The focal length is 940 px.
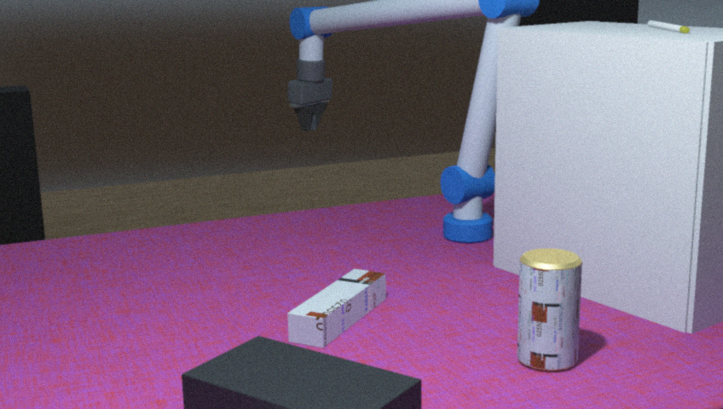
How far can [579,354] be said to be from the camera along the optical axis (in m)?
1.062

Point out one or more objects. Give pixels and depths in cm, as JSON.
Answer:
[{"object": "pen", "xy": [668, 26], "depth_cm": 119.2}, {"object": "box", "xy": [336, 308], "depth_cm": 111.1}, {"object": "can", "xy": [549, 309], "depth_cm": 99.5}]

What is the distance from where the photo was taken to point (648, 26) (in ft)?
4.174

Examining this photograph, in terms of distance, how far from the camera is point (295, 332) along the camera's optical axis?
110.0 cm

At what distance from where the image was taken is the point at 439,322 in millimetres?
1161

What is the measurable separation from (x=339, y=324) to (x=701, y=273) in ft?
1.406

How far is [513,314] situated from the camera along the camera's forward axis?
1.182m

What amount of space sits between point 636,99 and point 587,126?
0.084 metres

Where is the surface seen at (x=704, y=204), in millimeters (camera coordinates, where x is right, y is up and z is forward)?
(393, 0, 1077)

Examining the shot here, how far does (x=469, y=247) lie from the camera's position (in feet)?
4.796

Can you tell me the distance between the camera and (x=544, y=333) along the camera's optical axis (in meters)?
1.003

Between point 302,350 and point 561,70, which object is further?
point 561,70

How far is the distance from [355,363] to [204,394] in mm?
147

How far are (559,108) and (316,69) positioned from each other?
2.309 ft

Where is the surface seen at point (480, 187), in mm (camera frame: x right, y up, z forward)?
(186, 26, 1471)

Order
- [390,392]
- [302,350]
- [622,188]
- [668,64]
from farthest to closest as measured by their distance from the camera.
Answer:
[622,188], [668,64], [302,350], [390,392]

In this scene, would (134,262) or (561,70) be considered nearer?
(561,70)

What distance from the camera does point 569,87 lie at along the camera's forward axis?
1199mm
